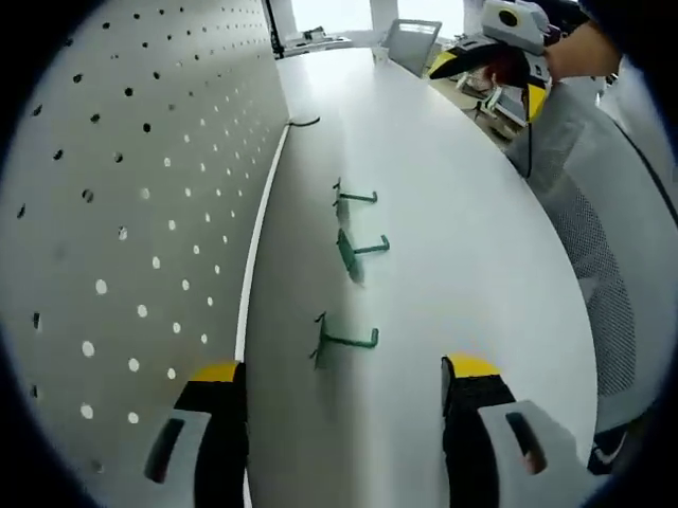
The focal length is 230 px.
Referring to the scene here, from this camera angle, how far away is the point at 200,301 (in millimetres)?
119

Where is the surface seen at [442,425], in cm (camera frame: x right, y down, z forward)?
(7.2, 11.9, 11.5)

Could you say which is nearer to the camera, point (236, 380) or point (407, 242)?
point (236, 380)

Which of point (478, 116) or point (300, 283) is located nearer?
point (300, 283)

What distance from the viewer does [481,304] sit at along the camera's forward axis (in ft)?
0.52

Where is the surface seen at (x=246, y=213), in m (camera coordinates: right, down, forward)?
(-0.090, -0.043, 0.194)

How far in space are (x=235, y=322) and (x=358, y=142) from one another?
276 millimetres

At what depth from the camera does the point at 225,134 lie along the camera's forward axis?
0.15 metres

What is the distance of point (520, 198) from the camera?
0.700 feet

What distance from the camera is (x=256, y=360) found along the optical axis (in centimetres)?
15.4

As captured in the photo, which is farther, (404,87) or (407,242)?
(404,87)

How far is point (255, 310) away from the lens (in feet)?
0.58

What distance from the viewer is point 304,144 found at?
0.993ft

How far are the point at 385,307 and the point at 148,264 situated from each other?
0.16m

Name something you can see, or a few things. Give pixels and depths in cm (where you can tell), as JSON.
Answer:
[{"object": "dark cable", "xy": [302, 124]}, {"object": "grey mesh chair", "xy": [593, 243]}, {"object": "white perforated mounting plate", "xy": [127, 212]}, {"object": "white table", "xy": [456, 212], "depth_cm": 20.9}]

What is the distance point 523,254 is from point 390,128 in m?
0.27

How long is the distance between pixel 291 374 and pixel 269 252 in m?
0.11

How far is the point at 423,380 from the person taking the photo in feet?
0.45
